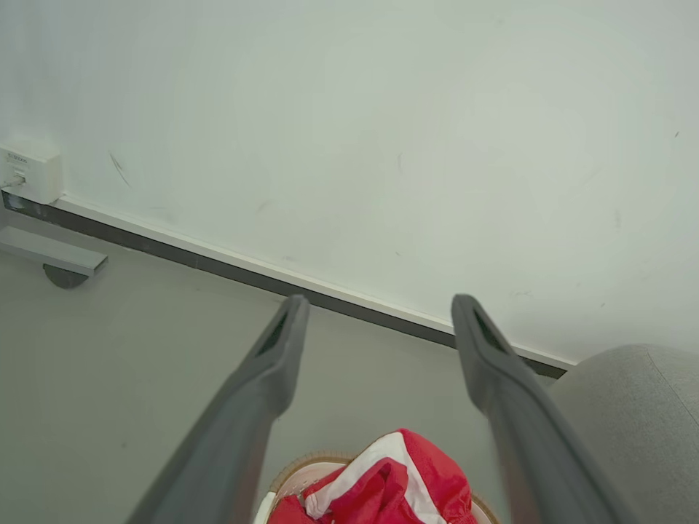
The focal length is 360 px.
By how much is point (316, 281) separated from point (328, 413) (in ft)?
0.926

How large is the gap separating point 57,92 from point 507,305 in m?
0.942

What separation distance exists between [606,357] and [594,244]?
243 mm

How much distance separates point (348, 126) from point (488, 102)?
22.7cm

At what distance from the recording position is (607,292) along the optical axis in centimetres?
74.6

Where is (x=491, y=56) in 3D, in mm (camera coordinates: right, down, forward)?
(212, -307, 528)

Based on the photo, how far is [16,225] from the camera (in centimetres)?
68.4

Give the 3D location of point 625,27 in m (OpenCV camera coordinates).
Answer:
(0.398, -0.341, 0.487)

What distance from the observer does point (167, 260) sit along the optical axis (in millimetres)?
781

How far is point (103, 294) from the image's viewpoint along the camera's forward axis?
2.191 ft

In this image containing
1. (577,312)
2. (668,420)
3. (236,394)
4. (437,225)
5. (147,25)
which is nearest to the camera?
(236,394)

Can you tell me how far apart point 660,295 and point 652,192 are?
27.4cm

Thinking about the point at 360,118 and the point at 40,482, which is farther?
the point at 360,118

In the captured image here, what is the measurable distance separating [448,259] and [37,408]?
0.710 meters

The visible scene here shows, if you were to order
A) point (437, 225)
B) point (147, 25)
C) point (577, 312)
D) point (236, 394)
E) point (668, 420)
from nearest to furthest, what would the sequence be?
point (236, 394), point (668, 420), point (147, 25), point (437, 225), point (577, 312)

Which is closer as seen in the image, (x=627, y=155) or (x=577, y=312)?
(x=627, y=155)

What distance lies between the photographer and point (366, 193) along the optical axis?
2.187 feet

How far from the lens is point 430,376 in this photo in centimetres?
77.5

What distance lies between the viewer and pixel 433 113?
22.87 inches

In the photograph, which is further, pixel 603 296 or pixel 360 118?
pixel 603 296

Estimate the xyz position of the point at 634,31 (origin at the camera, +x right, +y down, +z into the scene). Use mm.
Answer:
(413, -336, 488)

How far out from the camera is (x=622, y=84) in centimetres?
52.7

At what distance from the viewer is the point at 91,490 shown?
438 millimetres
